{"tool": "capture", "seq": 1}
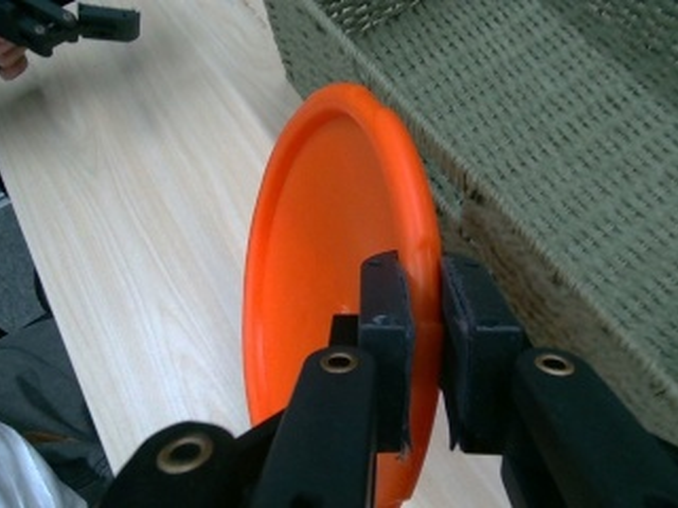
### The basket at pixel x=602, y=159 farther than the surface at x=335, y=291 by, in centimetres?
12.7 cm

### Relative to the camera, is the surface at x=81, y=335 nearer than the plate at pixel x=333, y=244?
no

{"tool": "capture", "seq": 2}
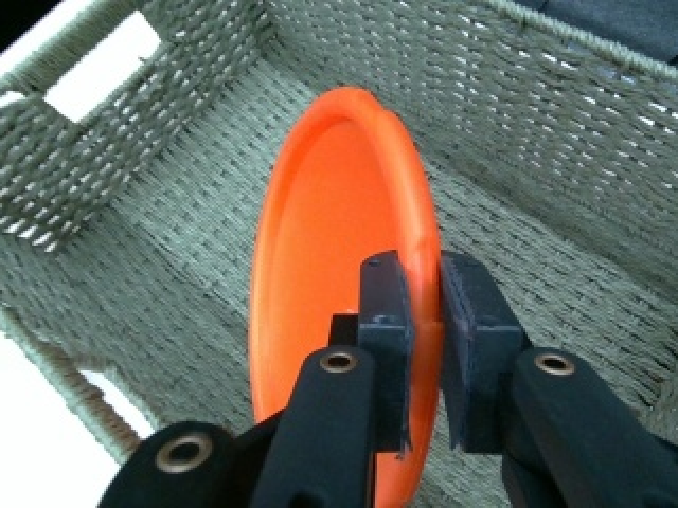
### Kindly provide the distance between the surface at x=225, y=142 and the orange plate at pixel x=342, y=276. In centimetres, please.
21.1 cm

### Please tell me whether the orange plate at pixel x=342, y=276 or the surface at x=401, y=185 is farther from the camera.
the orange plate at pixel x=342, y=276

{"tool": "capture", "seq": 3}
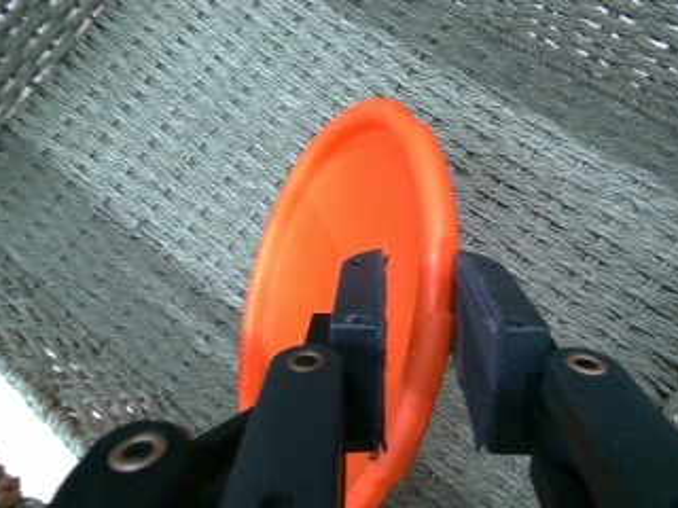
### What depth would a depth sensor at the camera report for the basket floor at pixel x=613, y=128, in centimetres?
21.0 cm

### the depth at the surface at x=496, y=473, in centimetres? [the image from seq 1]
26.4 cm

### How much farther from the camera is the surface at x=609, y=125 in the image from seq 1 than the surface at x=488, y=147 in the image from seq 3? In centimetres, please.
11.8 cm

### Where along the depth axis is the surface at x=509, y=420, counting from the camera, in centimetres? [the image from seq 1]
7.2 cm

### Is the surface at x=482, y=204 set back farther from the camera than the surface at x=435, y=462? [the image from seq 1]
no

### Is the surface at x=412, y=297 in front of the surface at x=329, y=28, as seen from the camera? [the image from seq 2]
yes

